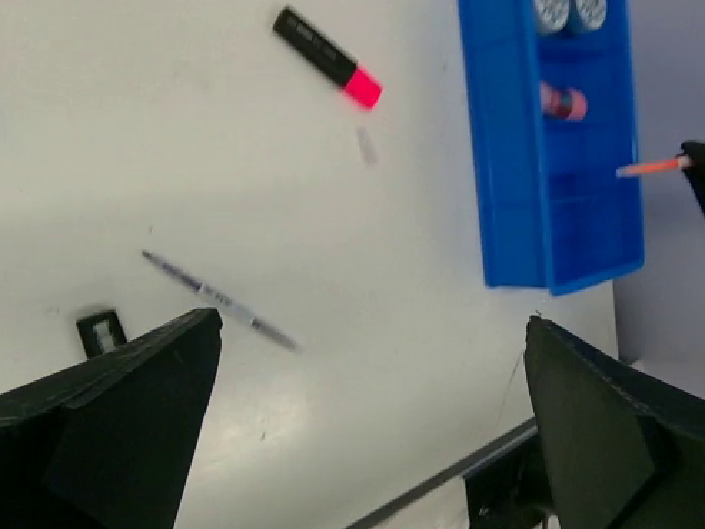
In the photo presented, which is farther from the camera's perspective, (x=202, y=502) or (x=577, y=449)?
(x=202, y=502)

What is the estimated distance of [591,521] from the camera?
0.095 m

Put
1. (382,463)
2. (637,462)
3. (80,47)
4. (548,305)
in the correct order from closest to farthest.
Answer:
(637,462), (80,47), (382,463), (548,305)

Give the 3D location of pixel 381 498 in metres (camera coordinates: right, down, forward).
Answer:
(0.027, 0.215, 0.515)

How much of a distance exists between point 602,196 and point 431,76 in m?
0.276

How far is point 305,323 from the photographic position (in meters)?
0.464

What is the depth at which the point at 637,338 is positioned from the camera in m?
0.796

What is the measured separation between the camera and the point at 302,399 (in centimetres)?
46.3

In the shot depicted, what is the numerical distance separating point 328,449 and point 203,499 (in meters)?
0.109

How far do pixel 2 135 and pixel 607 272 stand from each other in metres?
0.552

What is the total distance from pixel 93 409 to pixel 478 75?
54.4cm

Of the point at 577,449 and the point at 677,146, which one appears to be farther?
the point at 677,146

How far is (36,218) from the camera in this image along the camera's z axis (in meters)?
0.351

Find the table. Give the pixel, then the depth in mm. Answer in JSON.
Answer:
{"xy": [149, 29], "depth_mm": 388}

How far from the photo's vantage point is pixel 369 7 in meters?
0.500

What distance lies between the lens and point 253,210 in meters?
0.436

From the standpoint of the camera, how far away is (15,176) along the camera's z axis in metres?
0.344

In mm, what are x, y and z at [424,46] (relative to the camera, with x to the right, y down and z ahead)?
(70, -212, 540)
